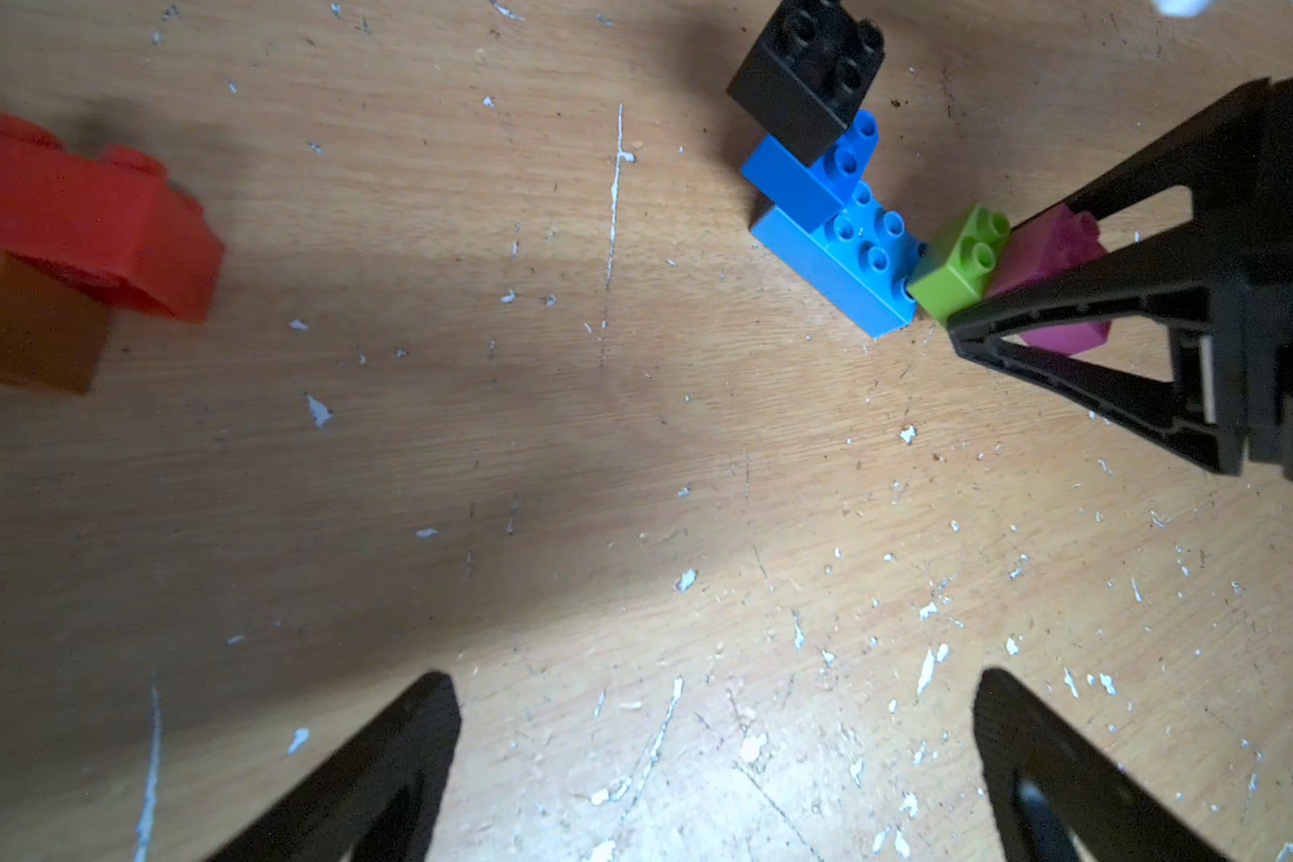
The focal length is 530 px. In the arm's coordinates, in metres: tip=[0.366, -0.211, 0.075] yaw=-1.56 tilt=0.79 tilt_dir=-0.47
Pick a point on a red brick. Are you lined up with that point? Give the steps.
Red brick: at (77, 210)
Spot straight below the gripper: (606, 629)
Offset right in the image ≈ -0.111 m
Offset up in the image ≈ 0.080 m
Image right, in the arm's axes = (cos(yaw), sin(yaw)) = (cos(-1.56), sin(-1.56)) = (0.011, -1.000)
Image up, in the arm's axes = (-sin(yaw), cos(yaw)) = (1.000, 0.011)
Move = offset right × image right + offset up × image up = -0.111 × (0.011, -1.000) + 0.080 × (1.000, 0.011) = (0.079, 0.112) m
Target = tip + move = (0.366, -0.211) + (0.079, 0.112) = (0.445, -0.099) m
Length of the move = √(0.079² + 0.112²) = 0.137 m
Lined up (within 0.02 m)? 0.137 ≥ 0.02, so no
